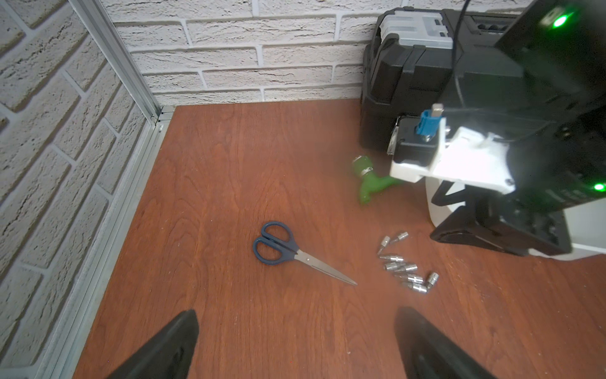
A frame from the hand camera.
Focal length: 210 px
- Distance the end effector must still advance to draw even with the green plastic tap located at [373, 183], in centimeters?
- 28.6 centimeters.
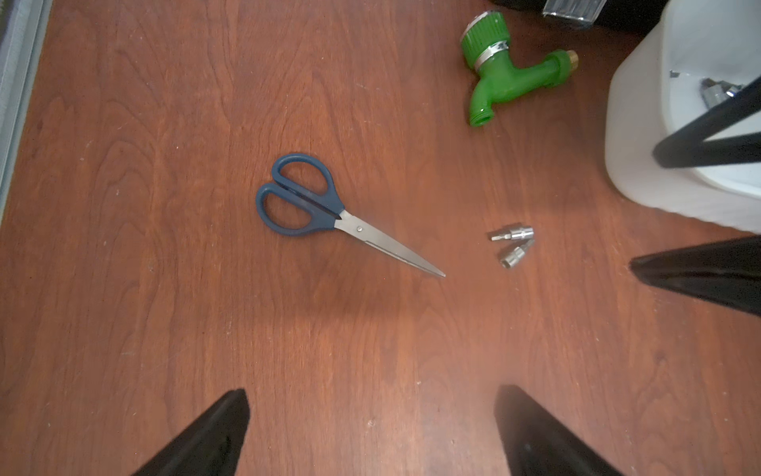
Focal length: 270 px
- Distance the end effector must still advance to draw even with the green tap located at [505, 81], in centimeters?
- 20.7 centimeters.
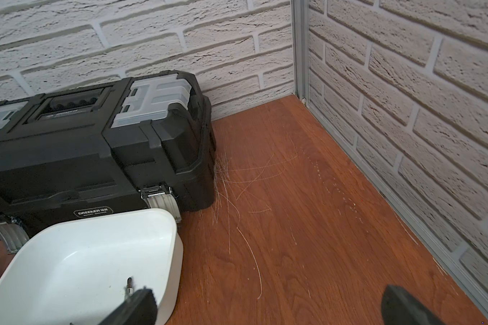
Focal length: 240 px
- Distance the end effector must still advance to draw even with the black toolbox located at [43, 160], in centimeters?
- 23.4 centimeters.
